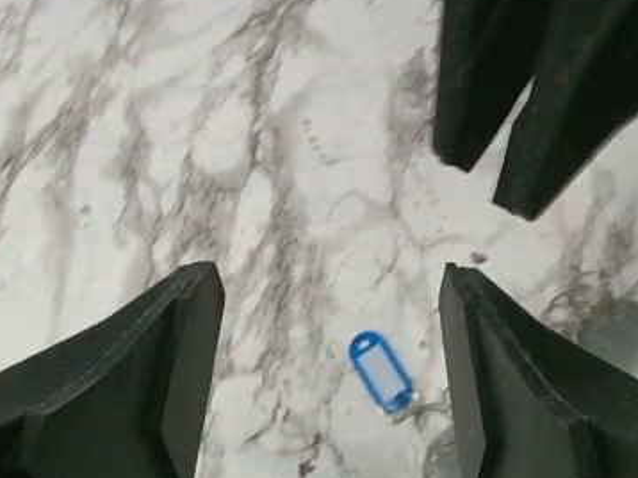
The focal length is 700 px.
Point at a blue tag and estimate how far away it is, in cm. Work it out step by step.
Location: (380, 370)
Opposite edges: (359, 334), (404, 409)
Apparent size = √((404 - 359)² + (409 - 334)²) = 87 px
Real size ≈ 4.9 cm
Depth = focal length × real size / apparent size = 700 × 4.9 / 87 = 39.4 cm
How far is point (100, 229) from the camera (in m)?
0.48
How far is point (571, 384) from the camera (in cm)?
8.6
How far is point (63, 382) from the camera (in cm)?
8.6
